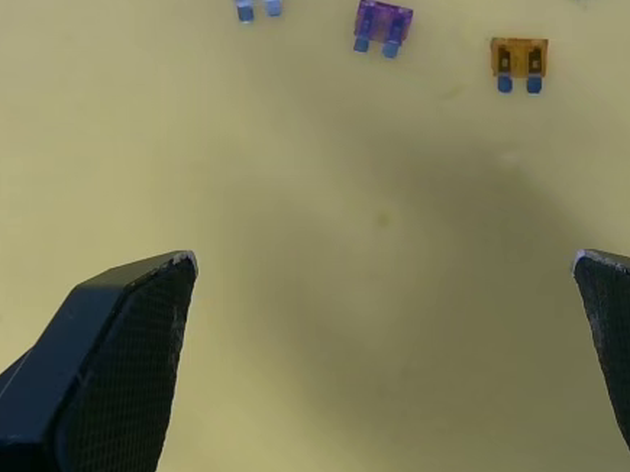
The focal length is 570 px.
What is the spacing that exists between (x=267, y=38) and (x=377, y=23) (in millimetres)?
39

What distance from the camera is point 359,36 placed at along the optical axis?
7.71 inches

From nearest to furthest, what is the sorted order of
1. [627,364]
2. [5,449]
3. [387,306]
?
[5,449], [627,364], [387,306]

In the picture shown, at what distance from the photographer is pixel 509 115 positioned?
190mm

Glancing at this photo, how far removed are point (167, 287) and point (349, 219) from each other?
101mm

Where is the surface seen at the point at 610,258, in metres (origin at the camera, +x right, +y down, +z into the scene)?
(0.050, 0.004, 0.094)

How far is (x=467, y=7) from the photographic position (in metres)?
0.199

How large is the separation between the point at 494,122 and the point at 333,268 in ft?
0.244

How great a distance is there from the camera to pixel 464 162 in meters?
0.188

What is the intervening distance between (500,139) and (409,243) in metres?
0.048

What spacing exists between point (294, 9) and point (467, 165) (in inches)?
3.29

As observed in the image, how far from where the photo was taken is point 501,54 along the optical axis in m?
0.191

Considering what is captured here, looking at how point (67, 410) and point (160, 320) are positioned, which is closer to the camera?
point (67, 410)

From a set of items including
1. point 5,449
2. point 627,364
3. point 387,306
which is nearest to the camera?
point 5,449

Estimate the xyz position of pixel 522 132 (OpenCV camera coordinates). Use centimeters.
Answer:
(7.0, -3.5, 18.8)

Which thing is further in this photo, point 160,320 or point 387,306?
point 387,306

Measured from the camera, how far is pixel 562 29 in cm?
19.4

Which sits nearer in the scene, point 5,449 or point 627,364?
point 5,449

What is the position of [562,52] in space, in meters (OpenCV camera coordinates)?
(0.086, -0.064, 0.193)

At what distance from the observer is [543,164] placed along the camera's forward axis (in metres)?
0.185

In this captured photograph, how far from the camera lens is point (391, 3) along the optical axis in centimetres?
20.0

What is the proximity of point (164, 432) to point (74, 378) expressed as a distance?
3.2cm

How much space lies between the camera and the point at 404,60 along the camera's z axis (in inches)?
7.74
